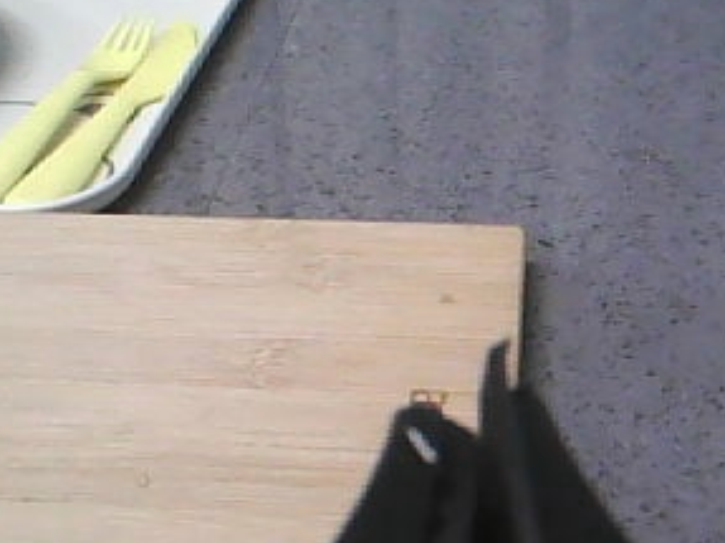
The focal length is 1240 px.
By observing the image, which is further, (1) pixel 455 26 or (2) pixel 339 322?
(1) pixel 455 26

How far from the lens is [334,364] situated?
0.358 meters

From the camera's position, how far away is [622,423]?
1.169 feet

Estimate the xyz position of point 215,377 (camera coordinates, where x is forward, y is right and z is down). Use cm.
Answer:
(35.6, -4.1, 2.9)

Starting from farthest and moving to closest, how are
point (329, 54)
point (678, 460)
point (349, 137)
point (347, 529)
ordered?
point (329, 54)
point (349, 137)
point (678, 460)
point (347, 529)

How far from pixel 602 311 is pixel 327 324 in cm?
9.1

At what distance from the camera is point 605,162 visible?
1.560 feet

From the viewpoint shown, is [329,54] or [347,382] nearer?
[347,382]

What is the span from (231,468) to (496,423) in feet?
0.741

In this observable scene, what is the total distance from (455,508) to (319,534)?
0.715ft

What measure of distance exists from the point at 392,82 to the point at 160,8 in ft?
0.458

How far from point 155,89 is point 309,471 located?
249 millimetres

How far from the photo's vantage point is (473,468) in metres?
0.099

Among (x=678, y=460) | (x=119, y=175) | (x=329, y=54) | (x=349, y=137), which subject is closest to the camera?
(x=678, y=460)

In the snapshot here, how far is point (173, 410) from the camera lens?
0.346 m

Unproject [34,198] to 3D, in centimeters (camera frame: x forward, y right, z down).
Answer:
(45.1, -11.6, -2.7)

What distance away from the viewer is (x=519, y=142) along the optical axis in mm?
491

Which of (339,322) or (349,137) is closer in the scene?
(339,322)

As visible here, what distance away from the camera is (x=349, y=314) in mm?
376

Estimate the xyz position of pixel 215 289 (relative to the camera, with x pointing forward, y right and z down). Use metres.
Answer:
(0.390, -0.045, 0.005)

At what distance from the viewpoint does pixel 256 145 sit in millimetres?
499

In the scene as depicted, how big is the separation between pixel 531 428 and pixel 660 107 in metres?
0.426

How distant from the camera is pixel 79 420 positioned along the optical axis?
34.5cm
